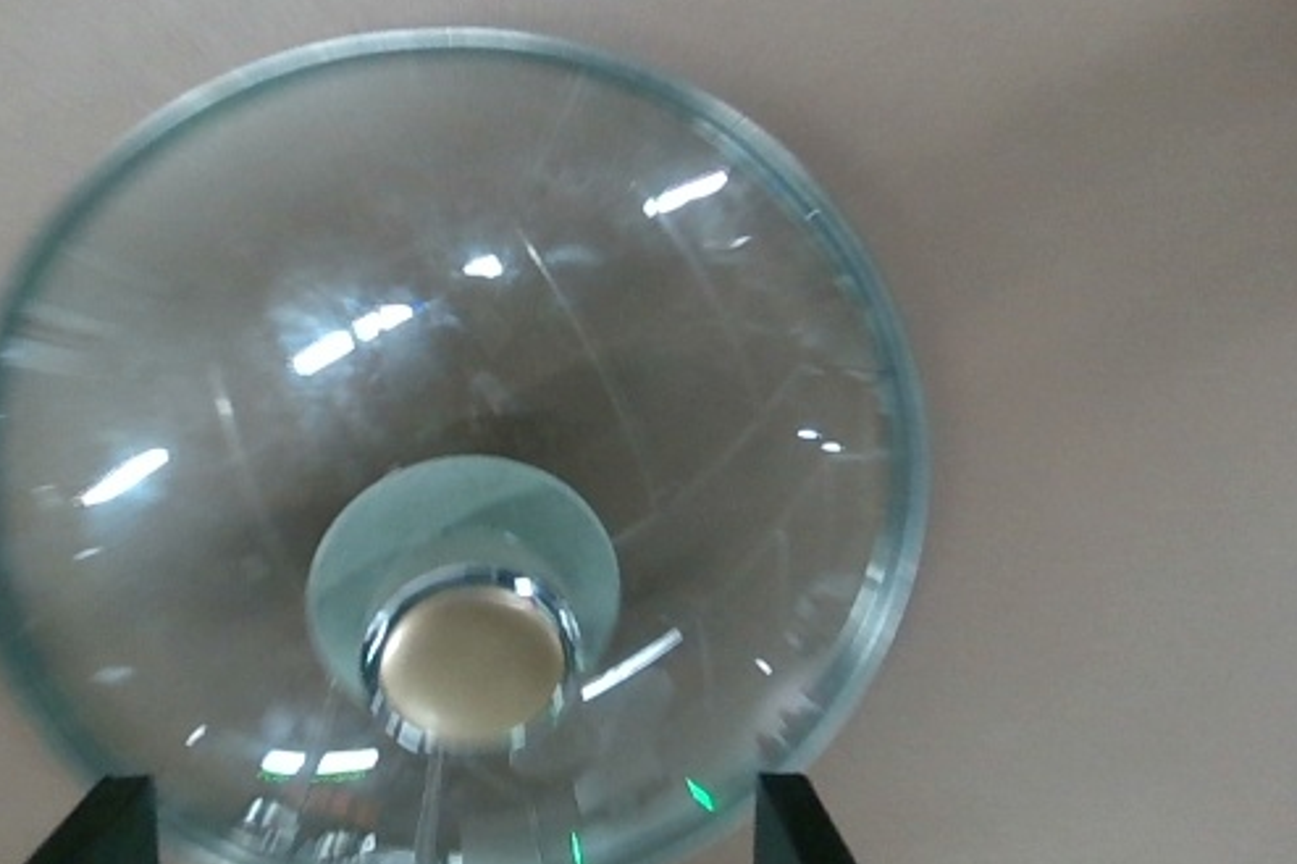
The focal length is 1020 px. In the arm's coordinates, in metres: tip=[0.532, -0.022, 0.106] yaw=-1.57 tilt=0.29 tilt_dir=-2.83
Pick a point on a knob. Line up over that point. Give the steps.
Knob: pixel (471, 660)
Where the gripper would land: (449, 619)
Error right in the image ≈ 0.004 m
Error up in the image ≈ -0.009 m
Image right, in the arm's axes = (cos(yaw), sin(yaw)) = (cos(-1.57), sin(-1.57)) = (0.001, -1.000)
Image up, in the arm's axes = (-sin(yaw), cos(yaw)) = (1.000, 0.001)
Move = error right × image right + error up × image up = 0.004 × (0.001, -1.000) + (-0.009) × (1.000, 0.001) = (-0.009, -0.004) m
Target = tip + move = (0.532, -0.022) + (-0.009, -0.004) = (0.523, -0.026) m
Distance to move = √((-0.009)² + (-0.004)²) = 0.010 m
Lined up to begin with (within 0.02 m)? 0.010 < 0.02, so yes
